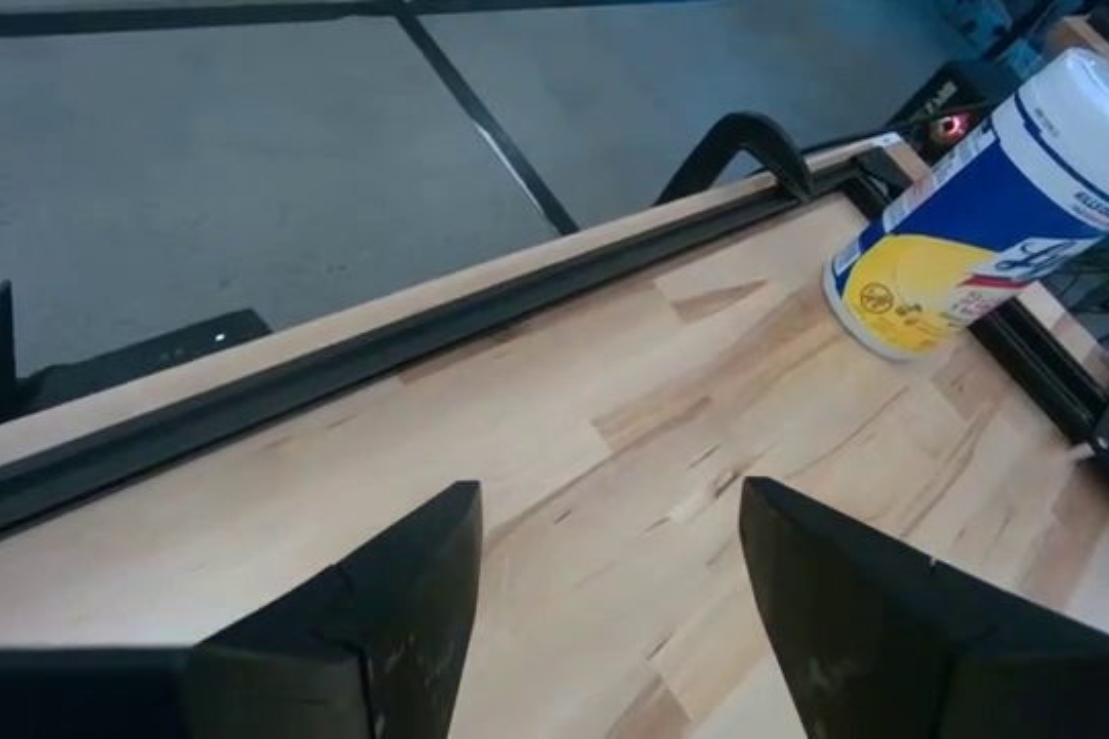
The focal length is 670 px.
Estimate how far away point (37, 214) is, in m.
1.23
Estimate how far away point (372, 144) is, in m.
1.65
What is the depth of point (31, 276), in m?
1.16
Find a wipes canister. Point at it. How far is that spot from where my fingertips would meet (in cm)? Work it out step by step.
Where the fingertips would meet: at (620, 492), depth: about 11.0 cm
Wipes canister: at (1081, 150), depth: about 38.1 cm
Ahead = object depth - fingertip depth = 38.1 - 11.0 = 27.1 cm
Right of the fingertips: about 29.3 cm
Down from the fingertips: about -15.0 cm
Straight-line distance = sqrt(ahead^2 + right^2 + down^2) = sqrt(27.1^2 + 29.3^2 + (-15.0)^2) = 42.6 cm
